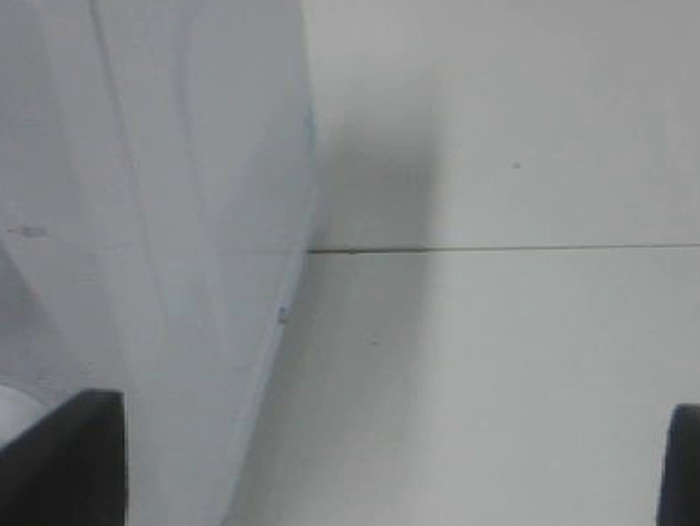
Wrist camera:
<question>what is distance of point (41, 257) to the camera
I need it in mm. Answer in JSON.</question>
<answer>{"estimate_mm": 265}</answer>
<question>how far away is point (510, 470) from the camera in this shot
I need it in mm. Answer in JSON.</question>
<answer>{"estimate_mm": 410}</answer>
<question>Let me know the depth of point (327, 81). I need it in mm. Answer in JSON.</question>
<answer>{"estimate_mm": 776}</answer>
<question>Work out how far point (492, 131) is from the camera's viewpoint. I need it in mm. Answer in JSON.</question>
<answer>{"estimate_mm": 679}</answer>
